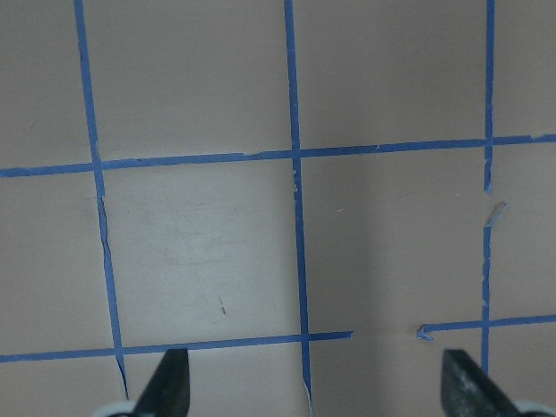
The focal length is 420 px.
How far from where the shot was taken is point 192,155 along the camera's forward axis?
0.507m

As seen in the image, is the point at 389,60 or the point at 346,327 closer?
the point at 389,60

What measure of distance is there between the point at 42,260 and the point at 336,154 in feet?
1.278

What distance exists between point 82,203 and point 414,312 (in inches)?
17.55

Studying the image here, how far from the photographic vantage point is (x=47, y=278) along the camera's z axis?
20.58 inches

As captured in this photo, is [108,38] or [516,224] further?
[516,224]

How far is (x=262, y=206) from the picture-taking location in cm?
52.0

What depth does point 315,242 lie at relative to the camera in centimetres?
52.9

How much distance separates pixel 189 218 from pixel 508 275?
42.1cm

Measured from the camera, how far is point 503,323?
1.817 feet

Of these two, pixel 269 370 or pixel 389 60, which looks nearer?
pixel 389 60

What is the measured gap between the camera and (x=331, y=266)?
0.534 meters

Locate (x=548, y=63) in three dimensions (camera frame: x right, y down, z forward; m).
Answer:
(0.333, -0.179, 0.508)

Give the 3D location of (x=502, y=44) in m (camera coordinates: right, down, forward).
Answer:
(0.273, -0.200, 0.503)

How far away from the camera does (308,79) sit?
1.642ft

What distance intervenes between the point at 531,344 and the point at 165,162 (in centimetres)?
54.2

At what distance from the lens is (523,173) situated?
0.526 metres

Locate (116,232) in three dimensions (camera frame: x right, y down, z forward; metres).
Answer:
(-0.200, 0.030, 0.518)

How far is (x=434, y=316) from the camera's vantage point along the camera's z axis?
549 millimetres

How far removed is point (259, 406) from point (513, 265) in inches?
15.20

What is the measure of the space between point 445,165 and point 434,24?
0.559 ft
